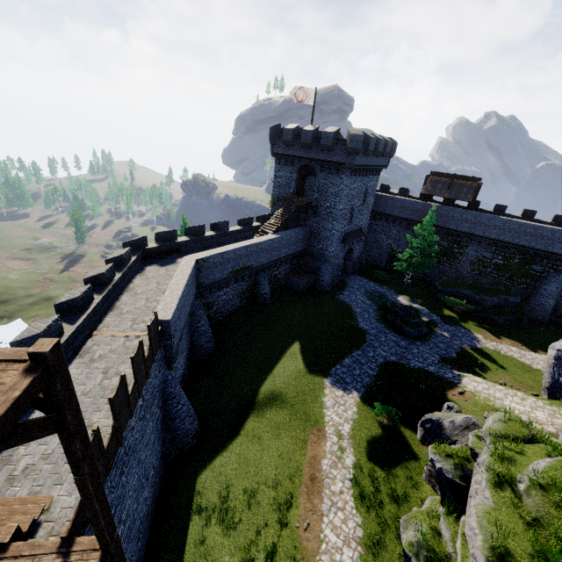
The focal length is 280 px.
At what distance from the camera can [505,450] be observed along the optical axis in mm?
11656

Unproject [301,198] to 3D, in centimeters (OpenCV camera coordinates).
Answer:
(241, -960, 3284)

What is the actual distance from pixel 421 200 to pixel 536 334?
859 inches

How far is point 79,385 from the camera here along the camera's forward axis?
11469mm

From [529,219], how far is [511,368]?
2119cm

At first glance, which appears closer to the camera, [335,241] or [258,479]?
[258,479]

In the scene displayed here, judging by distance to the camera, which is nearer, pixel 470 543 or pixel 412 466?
pixel 470 543

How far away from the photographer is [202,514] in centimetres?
1426

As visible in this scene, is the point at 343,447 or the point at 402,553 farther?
the point at 343,447

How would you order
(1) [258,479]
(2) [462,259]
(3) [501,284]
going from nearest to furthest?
(1) [258,479]
(3) [501,284]
(2) [462,259]

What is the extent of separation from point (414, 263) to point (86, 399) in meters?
33.3

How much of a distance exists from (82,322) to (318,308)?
21.1 m

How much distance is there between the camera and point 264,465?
16125 millimetres

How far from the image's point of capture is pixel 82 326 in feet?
44.6

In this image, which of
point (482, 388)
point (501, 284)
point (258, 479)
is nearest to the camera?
point (258, 479)

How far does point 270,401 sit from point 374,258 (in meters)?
31.8

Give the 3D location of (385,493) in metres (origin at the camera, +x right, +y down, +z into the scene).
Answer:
(5.23, 10.71, 14.13)

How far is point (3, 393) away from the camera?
3.54 metres

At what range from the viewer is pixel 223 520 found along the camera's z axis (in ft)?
45.7

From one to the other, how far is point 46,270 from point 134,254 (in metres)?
76.5

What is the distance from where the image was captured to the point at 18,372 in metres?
3.85

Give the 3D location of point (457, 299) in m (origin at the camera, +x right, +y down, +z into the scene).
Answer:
(20.23, 2.17, 32.28)

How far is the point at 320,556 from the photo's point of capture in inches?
468
